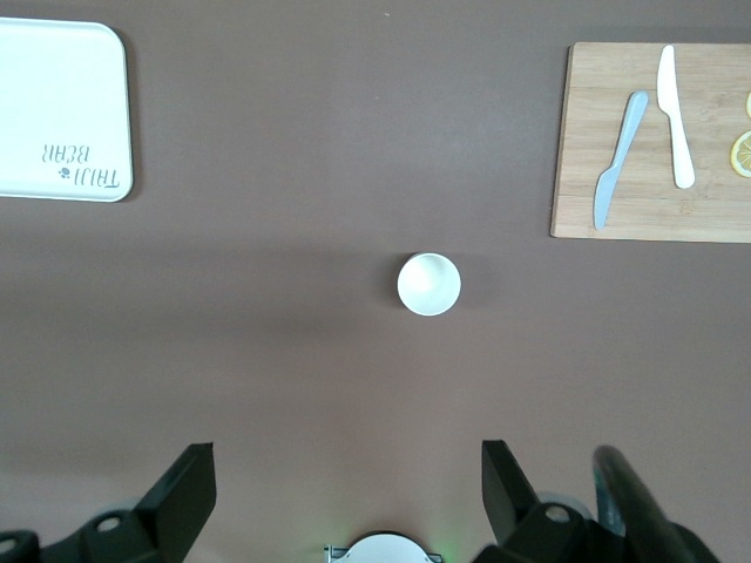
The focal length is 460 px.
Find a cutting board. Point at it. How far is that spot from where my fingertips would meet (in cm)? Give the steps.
Where the fingertips would meet: pixel (348, 448), depth ~ 16.4 cm
Cutting board: pixel (650, 141), depth ~ 57.7 cm
Ahead = object depth - fingertip depth = 57.7 - 16.4 = 41.3 cm
Right of the fingertips ~ 36.0 cm
Down from the fingertips ~ -24.2 cm
Distance = sqrt(ahead**2 + right**2 + down**2) = sqrt(41.3**2 + 36.0**2 + (-24.2)**2) = 59.9 cm
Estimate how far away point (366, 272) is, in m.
0.63
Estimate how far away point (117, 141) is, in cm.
59.3
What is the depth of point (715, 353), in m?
0.64
